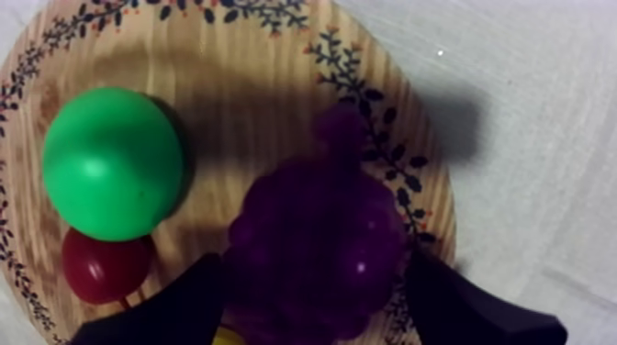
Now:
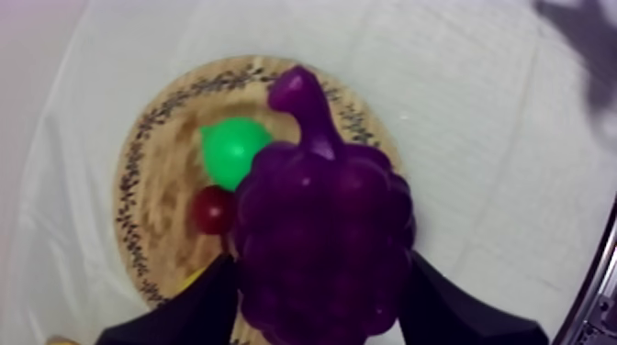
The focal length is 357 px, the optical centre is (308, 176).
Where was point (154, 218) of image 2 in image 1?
[40, 253]
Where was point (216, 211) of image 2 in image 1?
[94, 269]
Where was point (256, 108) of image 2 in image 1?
[146, 57]
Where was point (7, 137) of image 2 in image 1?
out of view
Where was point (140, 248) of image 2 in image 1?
[35, 295]
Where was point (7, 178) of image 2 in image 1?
out of view
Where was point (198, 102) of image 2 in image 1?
[56, 62]
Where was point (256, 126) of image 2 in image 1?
[127, 105]
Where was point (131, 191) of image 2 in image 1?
[4, 217]
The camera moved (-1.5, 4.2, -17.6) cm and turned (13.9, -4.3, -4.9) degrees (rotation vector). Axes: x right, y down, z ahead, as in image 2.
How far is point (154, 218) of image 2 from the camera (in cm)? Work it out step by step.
In image 1: (40, 253)
Lens distortion: too large to triangulate
Depth ≈ 37.3 cm
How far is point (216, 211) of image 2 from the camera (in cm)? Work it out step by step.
In image 1: (94, 269)
Lens distortion: too large to triangulate
Depth ≈ 31.7 cm
